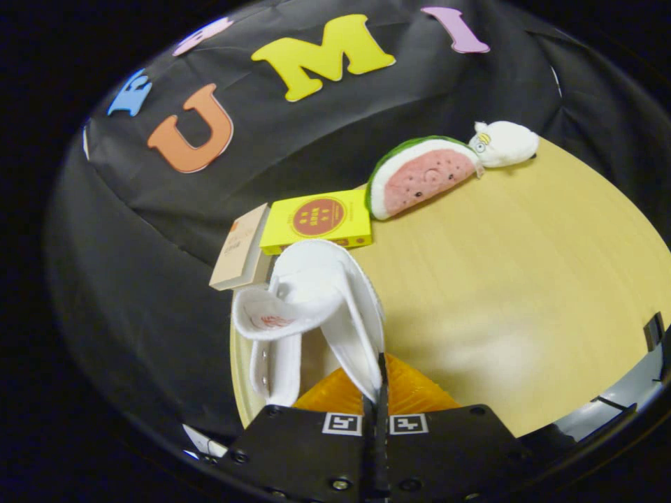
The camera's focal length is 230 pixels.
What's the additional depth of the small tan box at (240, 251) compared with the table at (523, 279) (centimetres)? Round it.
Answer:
28
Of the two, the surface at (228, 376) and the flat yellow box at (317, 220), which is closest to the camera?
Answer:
flat yellow box at (317, 220)
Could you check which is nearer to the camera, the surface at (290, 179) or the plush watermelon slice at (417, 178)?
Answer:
plush watermelon slice at (417, 178)
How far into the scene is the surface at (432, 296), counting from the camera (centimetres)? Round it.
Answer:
36
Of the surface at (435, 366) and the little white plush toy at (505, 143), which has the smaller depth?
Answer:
surface at (435, 366)
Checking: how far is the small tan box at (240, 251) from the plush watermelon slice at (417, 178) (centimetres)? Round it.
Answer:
48
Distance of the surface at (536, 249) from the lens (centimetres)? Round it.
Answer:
29
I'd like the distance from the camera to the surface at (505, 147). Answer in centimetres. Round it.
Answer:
35
